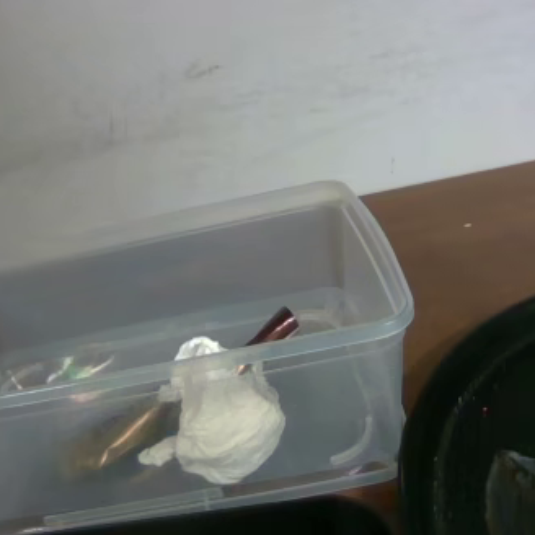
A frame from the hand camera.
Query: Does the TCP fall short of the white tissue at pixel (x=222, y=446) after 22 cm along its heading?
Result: nope
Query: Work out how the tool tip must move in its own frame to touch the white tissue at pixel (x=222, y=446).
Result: left by 0.5 cm / down by 12.1 cm / forward by 14.4 cm
